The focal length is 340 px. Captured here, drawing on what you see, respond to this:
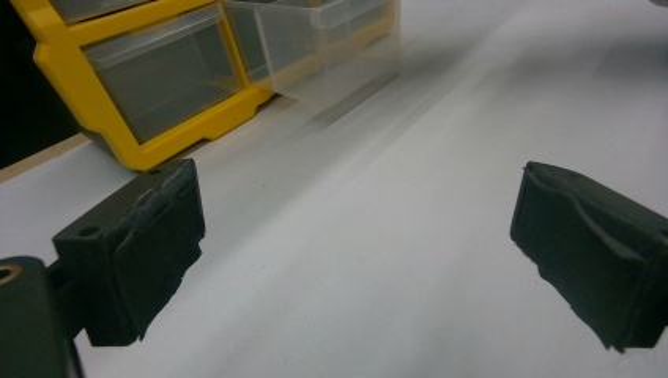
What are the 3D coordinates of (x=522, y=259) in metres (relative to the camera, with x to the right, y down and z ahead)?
(0.097, 0.036, 0.176)

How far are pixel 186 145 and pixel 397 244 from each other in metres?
0.213

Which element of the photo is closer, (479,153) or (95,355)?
(95,355)

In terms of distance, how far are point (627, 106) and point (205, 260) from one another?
33.1 cm

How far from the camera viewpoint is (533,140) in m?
0.249

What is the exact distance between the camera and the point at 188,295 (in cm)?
19.1

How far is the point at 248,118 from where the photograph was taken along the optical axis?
0.344m

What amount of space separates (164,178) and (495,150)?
23.0 centimetres

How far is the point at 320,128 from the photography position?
31.1cm

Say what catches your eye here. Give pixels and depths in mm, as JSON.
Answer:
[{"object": "organiser", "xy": [142, 87], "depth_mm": 275}]

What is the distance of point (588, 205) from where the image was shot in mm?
70

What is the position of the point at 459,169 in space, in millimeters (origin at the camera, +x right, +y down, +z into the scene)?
(87, -14, 238)

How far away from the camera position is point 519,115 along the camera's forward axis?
0.909ft

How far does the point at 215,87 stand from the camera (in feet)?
1.039

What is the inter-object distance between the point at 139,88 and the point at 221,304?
0.194 metres

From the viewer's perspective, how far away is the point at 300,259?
7.83 inches

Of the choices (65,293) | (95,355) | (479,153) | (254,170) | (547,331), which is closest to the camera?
(65,293)

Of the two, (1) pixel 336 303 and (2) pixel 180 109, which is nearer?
(1) pixel 336 303
